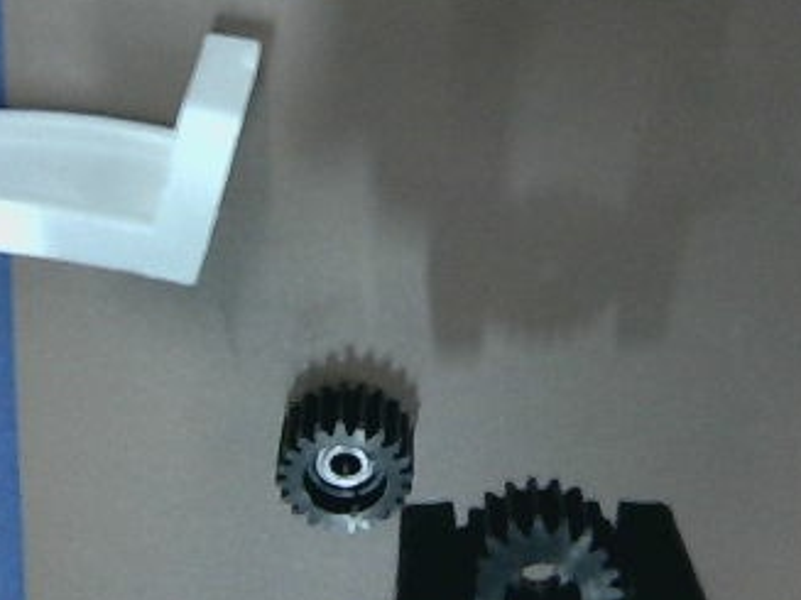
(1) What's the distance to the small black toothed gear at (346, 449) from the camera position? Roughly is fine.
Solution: 179 millimetres
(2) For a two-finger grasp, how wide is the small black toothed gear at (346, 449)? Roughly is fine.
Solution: 21 millimetres
